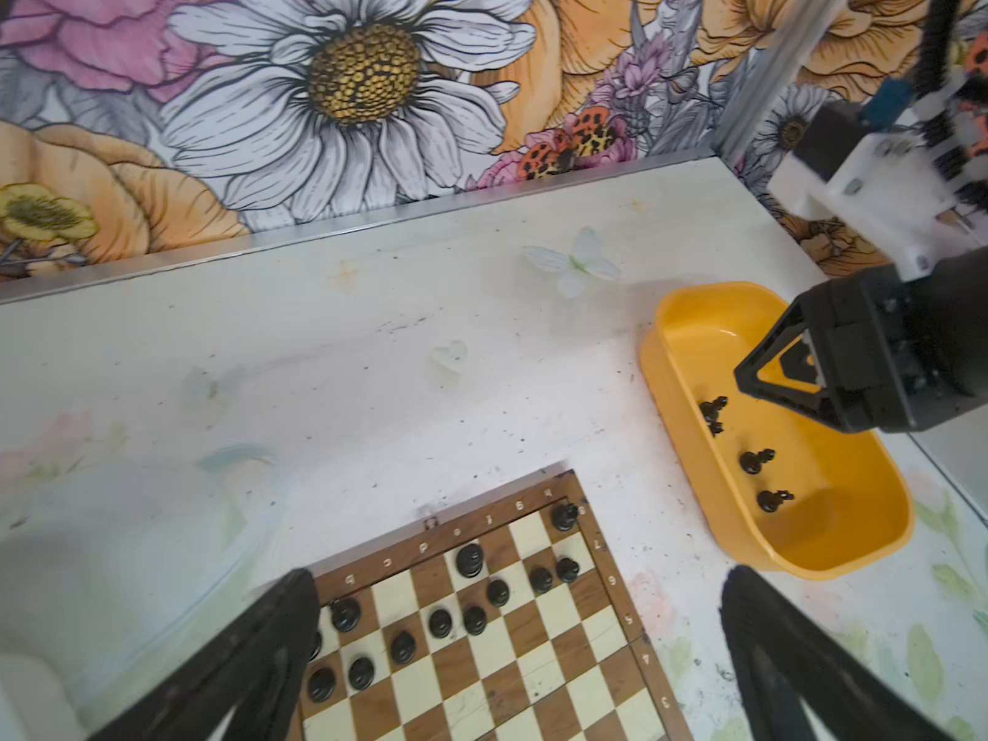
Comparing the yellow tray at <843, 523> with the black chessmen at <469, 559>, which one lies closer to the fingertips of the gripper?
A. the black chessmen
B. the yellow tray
A.
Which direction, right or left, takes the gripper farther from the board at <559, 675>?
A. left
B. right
A.
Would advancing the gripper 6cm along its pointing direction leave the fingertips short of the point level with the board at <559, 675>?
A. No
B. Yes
B.
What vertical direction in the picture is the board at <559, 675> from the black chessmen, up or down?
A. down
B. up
A.
